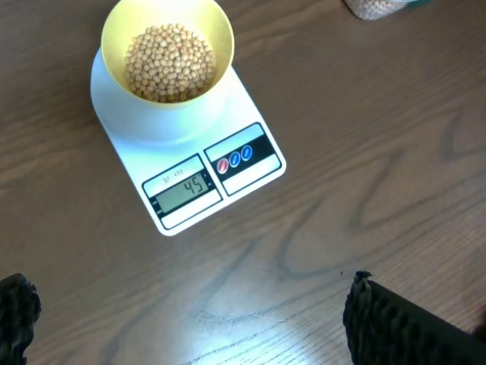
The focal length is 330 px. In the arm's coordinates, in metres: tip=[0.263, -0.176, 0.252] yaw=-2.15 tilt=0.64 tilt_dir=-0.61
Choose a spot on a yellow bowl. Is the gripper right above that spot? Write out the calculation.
Yellow bowl: pixel (127, 26)
Spot straight below the gripper: (186, 258)
Error right in the picture ≈ -0.062 m
Error up in the picture ≈ 0.222 m
Picture right, in the arm's axes = (cos(yaw), sin(yaw)) = (cos(-2.15), sin(-2.15)) = (-0.547, -0.837)
Picture up, in the arm's axes = (-sin(yaw), cos(yaw)) = (0.837, -0.547)
Move = error right × picture right + error up × picture up = -0.062 × (-0.547, -0.837) + 0.222 × (0.837, -0.547) = (0.220, -0.070) m
Goal = tip + move = (0.263, -0.176) + (0.220, -0.070) = (0.483, -0.246) m
Length of the move = √(0.220² + (-0.070)²) = 0.231 m
Lined up (within 0.02 m)? 0.231 ≥ 0.02, so no
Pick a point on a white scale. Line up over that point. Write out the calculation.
White scale: pixel (193, 175)
Spot straight below the gripper: (186, 258)
Error right in the picture ≈ 0.006 m
Error up in the picture ≈ 0.084 m
Picture right, in the arm's axes = (cos(yaw), sin(yaw)) = (cos(-2.15), sin(-2.15)) = (-0.547, -0.837)
Picture up, in the arm's axes = (-sin(yaw), cos(yaw)) = (0.837, -0.547)
Move = error right × picture right + error up × picture up = 0.006 × (-0.547, -0.837) + 0.084 × (0.837, -0.547) = (0.067, -0.051) m
Goal = tip + move = (0.263, -0.176) + (0.067, -0.051) = (0.330, -0.227) m
Length of the move = √(0.067² + (-0.051)²) = 0.084 m
Lined up before the move (within 0.02 m)? 0.084 ≥ 0.02, so no
